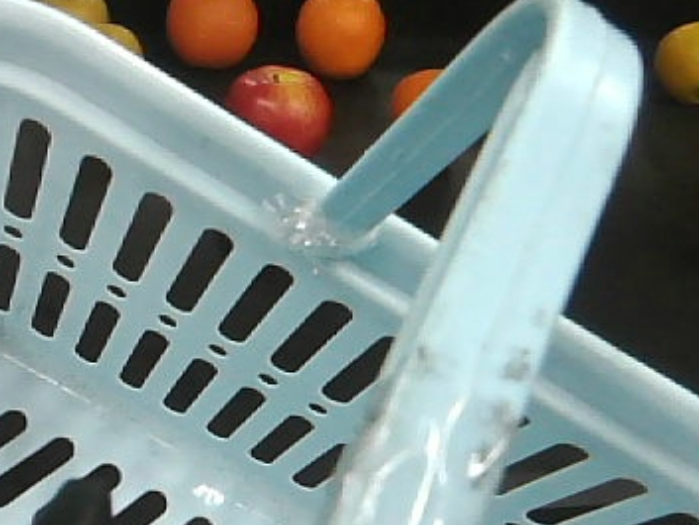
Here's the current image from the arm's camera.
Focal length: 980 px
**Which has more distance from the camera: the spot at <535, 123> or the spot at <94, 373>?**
spot at <94, 373>

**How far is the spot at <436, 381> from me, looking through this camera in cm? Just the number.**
9.4

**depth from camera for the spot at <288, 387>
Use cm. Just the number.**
28.0

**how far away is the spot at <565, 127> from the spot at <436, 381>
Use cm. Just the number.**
3.6

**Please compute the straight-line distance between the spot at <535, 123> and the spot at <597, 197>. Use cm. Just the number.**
1.1

